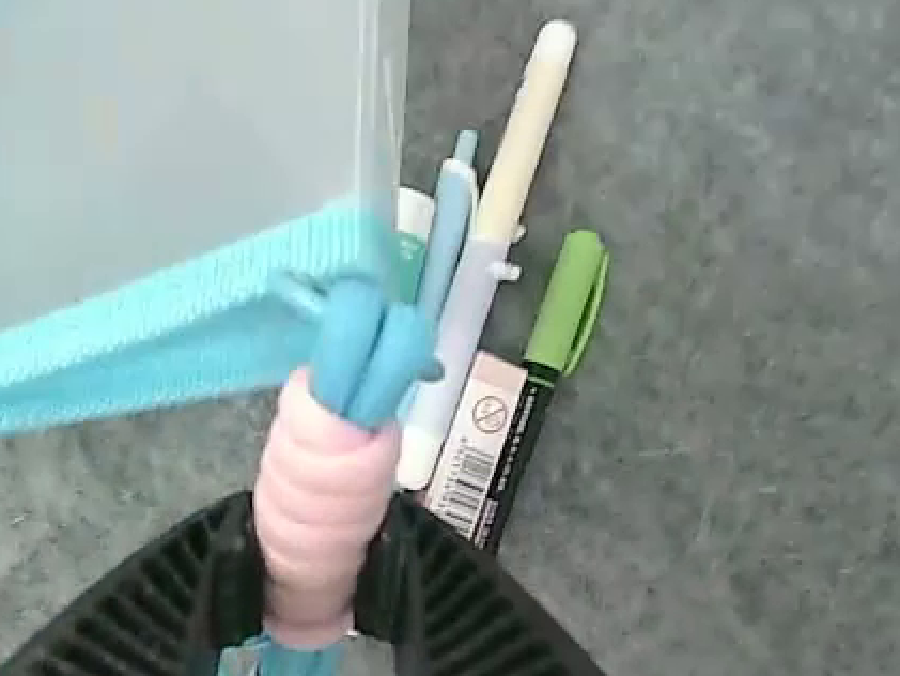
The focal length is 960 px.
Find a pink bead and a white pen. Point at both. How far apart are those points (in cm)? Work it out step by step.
Pink bead: pixel (326, 478), depth ~ 11.4 cm
White pen: pixel (482, 264), depth ~ 26.8 cm
Offset in the image plane ~ 5.5 cm
Depth offset = 26.8 - 11.4 = 15.4 cm
Total distance = sqrt(offset in the image plane**2 + depth offset**2) = sqrt(5.5**2 + 15.4**2) = 16.4 cm
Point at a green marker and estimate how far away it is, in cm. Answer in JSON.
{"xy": [567, 311], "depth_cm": 27.5}
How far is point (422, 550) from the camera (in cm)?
11.9
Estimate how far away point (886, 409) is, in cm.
29.6
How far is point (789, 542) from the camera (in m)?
0.289
